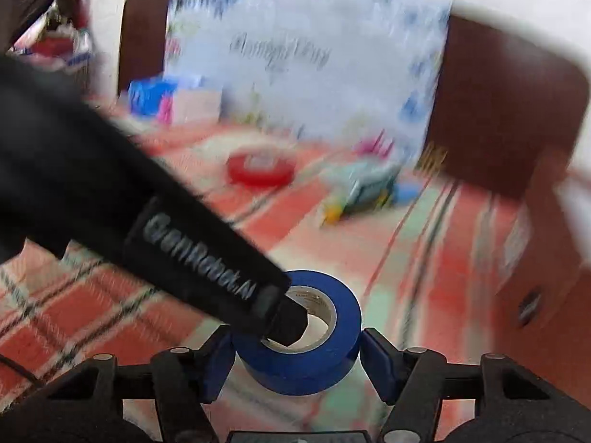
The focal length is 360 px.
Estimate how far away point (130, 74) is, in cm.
61.8
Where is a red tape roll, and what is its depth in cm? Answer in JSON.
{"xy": [256, 168], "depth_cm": 34.3}
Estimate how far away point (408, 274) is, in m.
0.26
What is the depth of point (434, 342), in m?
0.21
